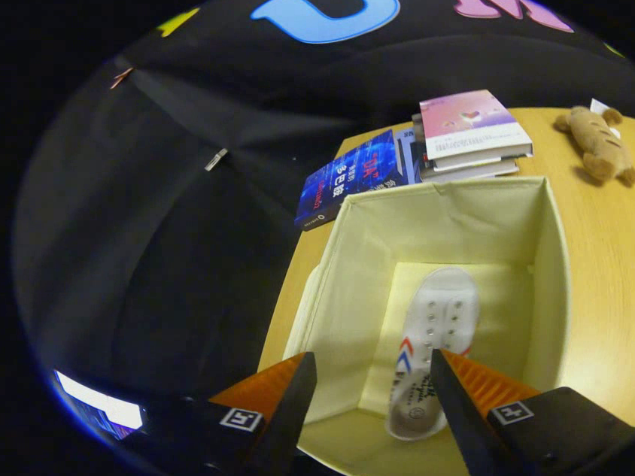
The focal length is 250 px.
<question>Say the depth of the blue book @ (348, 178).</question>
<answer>19.0in</answer>
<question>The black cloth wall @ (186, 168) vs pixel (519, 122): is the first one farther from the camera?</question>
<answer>yep</answer>
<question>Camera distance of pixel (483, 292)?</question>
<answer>9.7in</answer>
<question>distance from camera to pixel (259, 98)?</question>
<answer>26.1in</answer>
